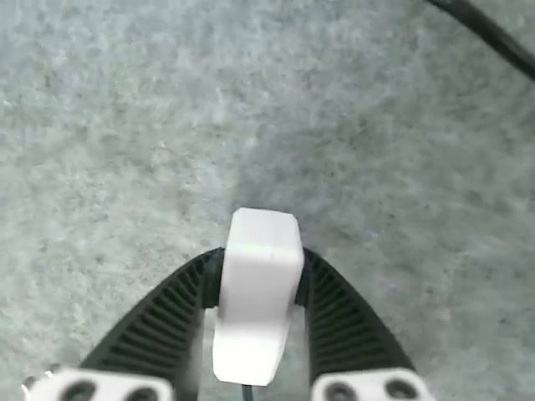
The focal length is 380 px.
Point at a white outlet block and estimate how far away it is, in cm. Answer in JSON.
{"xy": [257, 291], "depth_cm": 11.3}
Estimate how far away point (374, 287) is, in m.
0.138
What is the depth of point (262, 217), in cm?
12.8
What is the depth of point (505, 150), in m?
0.125
